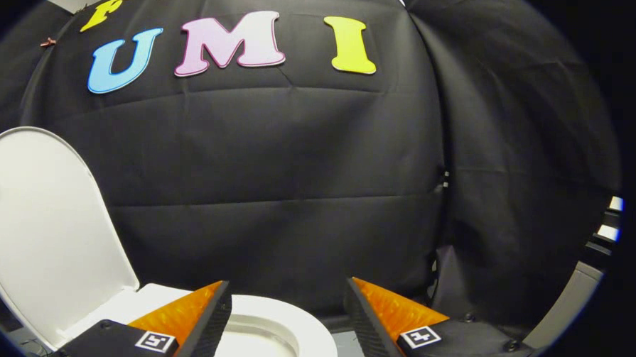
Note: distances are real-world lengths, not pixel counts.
Q1. Straight-line distance, pixel (475, 153) to pixel (204, 156)?
A1. 809 mm

Q2. Distance of pixel (205, 194) from the lens?
A2. 564 mm

Q3. From where the camera is, is pixel (475, 153) the more distant one compared to pixel (386, 272)? (yes/no)
A3. No

Q4. Is pixel (204, 156) at a shallower depth than pixel (441, 260)? (yes/no)
A4. Yes

Q5. camera to pixel (207, 86) distance pls
A5. 534 mm

Q6. If I'm looking through this camera, how far away is pixel (246, 109)?
A6. 569 mm

Q7. Distance of pixel (205, 194) relative to pixel (246, 109)?
A7. 286 mm

